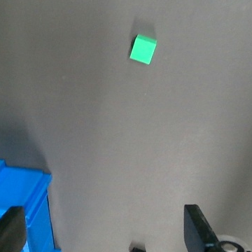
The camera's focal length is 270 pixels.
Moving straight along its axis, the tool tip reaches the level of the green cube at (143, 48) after 301 mm.
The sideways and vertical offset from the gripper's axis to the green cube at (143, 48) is 44 mm to the right and 156 mm up.
